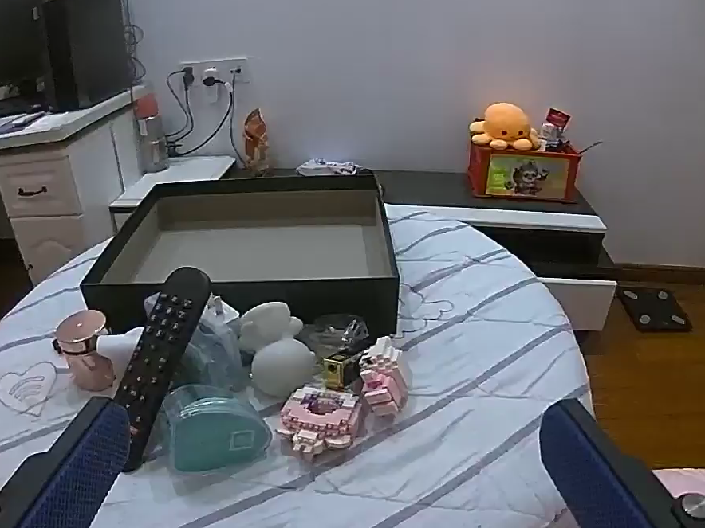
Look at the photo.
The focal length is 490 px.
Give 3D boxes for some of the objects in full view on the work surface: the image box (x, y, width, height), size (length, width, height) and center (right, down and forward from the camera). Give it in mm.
- teal plastic container: [163, 385, 110, 88], [66, 35, 42], [-87, 108, 296] mm
- pink block toy: [278, 385, 85, 75], [52, 49, 21], [-21, 108, 317] mm
- pink block toy: [362, 369, 46, 47], [28, 17, 31], [21, 94, 330] mm

